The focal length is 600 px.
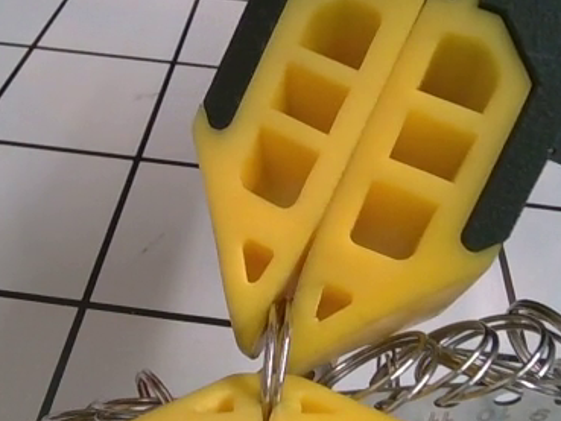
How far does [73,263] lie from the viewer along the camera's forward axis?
0.942 feet

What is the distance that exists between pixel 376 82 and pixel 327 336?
3.9 cm

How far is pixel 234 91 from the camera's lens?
96 millimetres

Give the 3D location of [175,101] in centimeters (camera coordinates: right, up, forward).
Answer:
(-6.7, 7.0, 38.1)

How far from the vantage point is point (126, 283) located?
28.3 cm

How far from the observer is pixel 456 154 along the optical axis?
0.303 feet

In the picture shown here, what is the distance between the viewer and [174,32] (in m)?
0.437

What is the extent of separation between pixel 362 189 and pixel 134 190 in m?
0.251

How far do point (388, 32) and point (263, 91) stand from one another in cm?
2.1

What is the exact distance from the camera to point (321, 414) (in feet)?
0.261

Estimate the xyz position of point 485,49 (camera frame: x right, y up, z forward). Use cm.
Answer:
(3.0, 2.4, 8.9)

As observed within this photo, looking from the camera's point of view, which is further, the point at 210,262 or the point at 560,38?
the point at 210,262

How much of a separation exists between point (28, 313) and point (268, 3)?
219 millimetres

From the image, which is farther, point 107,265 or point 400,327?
point 107,265

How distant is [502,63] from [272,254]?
0.045m

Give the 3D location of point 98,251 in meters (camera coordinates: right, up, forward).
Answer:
(-0.090, -0.020, 0.294)

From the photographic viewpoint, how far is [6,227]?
0.299 m

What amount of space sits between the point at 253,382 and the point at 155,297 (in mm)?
199

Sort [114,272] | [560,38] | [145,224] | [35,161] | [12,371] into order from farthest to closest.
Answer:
1. [35,161]
2. [145,224]
3. [114,272]
4. [12,371]
5. [560,38]

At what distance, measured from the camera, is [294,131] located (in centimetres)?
9.3

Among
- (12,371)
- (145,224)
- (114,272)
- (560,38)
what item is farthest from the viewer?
(145,224)

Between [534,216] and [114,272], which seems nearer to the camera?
[114,272]

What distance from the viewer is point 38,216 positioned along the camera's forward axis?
1.001 feet
